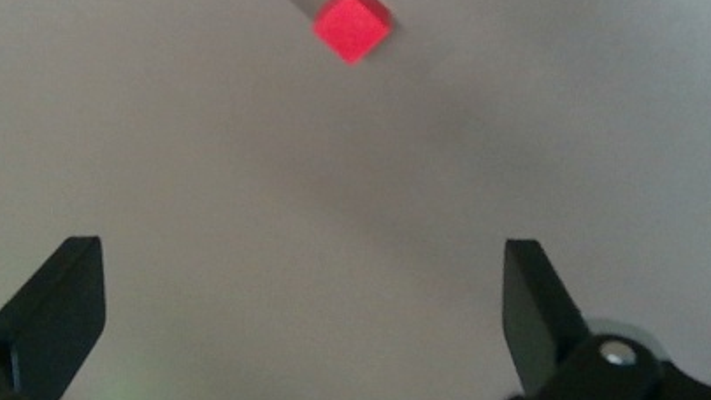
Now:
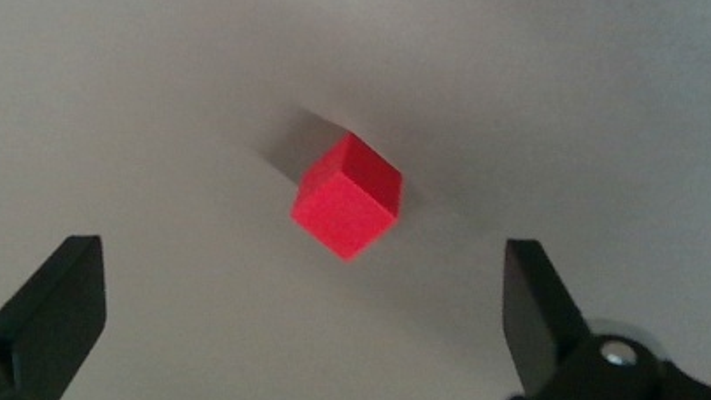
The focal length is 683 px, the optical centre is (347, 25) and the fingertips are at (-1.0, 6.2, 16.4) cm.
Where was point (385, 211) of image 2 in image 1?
[381, 26]
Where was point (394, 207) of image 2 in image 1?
[387, 26]
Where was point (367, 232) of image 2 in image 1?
[367, 41]
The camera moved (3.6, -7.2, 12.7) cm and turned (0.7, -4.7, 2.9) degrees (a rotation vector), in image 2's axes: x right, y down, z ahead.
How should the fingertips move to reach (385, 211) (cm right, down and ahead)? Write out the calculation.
Same point in image 1: (381, 26)
Lens distortion: small
Without the rotation = (381, 26) rotated by (-0.7, 4.7, -2.9) degrees = (438, 31)
Parallax in y = 31 - 211 = -180 px
Pixels from centre = 31 - 25 = 6 px
Depth = (focal length · move down - pixels from centre · move ahead) / parallax = (683 · (-7.2) - 6 · 12.7) / (-180) = (-4917.6 - 76.2) / (-180) = -4993.8 / (-180) = 27.7 cm
Right of the camera = (x - centre x) · depth / focal length = (385 - 347) · 27.7 / 683 = 1.5 cm
Down from the camera = (y - centre y) · depth / focal length = (211 - 25) · 27.7 / 683 = 7.5 cm
From the fingertips = (right, down, depth) - fingertips = (1.5, 7.5, 27.7) - (-1.0, 6.2, 16.4) = (2.5, 1.3, 11.3) cm
Is that point where the fingertips would close? no
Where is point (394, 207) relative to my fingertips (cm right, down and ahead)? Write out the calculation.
Same point in image 1: (387, 26)
Lens distortion: small
Without the rotation = (387, 26) rotated by (-0.7, 4.7, -2.9) degrees = (444, 31)
Parallax in y = 31 - 207 = -176 px
Pixels from centre = 31 - 25 = 6 px
Depth = (focal length · move down - pixels from centre · move ahead) / parallax = (683 · (-7.2) - 6 · 12.7) / (-176) = (-4917.6 - 76.2) / (-176) = -4993.8 / (-176) = 28.4 cm
Right of the camera = (x - centre x) · depth / focal length = (394 - 347) · 28.4 / 683 = 2.0 cm
Down from the camera = (y - centre y) · depth / focal length = (207 - 25) · 28.4 / 683 = 7.6 cm
From the fingertips = (right, down, depth) - fingertips = (2.0, 7.6, 28.4) - (-1.0, 6.2, 16.4) = (3.0, 1.4, 12.0) cm
Is that point where the fingertips would close? no
